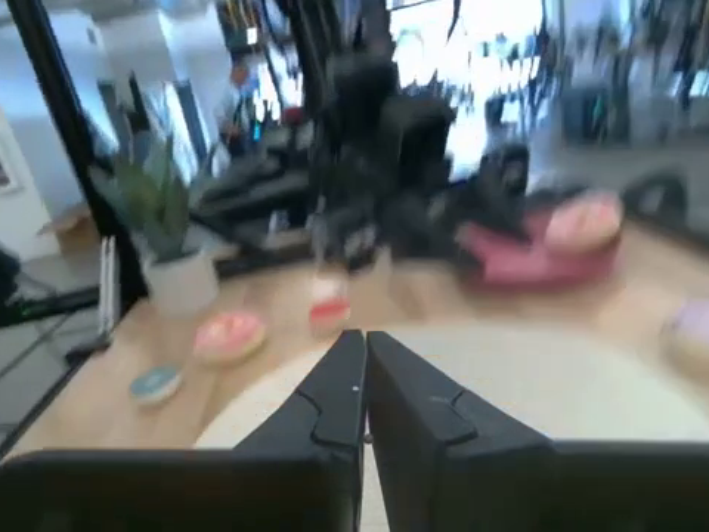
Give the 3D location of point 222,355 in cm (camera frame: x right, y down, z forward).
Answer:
(-14.0, 9.4, 49.7)

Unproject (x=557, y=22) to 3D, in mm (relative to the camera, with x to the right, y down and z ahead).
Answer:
(1613, -1939, 3940)

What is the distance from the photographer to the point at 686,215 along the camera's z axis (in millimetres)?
659

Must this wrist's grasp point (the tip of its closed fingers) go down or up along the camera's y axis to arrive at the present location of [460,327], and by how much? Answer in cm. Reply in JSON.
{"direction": "down", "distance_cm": 4.1}

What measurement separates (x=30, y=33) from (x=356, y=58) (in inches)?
19.69

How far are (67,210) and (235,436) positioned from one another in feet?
14.20

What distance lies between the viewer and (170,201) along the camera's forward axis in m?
0.62

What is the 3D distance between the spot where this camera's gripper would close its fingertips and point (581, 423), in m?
0.28

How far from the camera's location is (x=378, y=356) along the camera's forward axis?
9.0cm

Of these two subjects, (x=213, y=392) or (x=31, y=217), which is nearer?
(x=213, y=392)

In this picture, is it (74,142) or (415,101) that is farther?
(74,142)

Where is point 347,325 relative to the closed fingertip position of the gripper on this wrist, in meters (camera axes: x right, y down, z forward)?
(-0.012, 0.047, 0.423)

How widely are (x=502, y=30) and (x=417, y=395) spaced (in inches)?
173.32

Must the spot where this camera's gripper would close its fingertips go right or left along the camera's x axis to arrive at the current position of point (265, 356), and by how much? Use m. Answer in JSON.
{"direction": "left", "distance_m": 0.098}

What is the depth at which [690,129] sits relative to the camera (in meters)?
4.12

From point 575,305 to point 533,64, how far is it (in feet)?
13.51

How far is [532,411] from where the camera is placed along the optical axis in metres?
0.35

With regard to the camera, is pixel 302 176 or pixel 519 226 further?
pixel 302 176

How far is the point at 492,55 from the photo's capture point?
12.906 feet

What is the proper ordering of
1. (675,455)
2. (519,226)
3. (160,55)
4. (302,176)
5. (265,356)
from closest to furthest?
(675,455) → (519,226) → (265,356) → (302,176) → (160,55)

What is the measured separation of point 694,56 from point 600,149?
90.8 cm

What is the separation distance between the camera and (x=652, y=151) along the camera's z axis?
3.94m

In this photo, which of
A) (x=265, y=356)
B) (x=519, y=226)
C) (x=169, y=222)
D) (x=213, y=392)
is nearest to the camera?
(x=519, y=226)

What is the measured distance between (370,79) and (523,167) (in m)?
0.15

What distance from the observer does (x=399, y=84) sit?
1.320 feet

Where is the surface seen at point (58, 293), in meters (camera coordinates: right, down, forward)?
(-0.501, 0.046, 0.777)

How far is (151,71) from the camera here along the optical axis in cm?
372.0
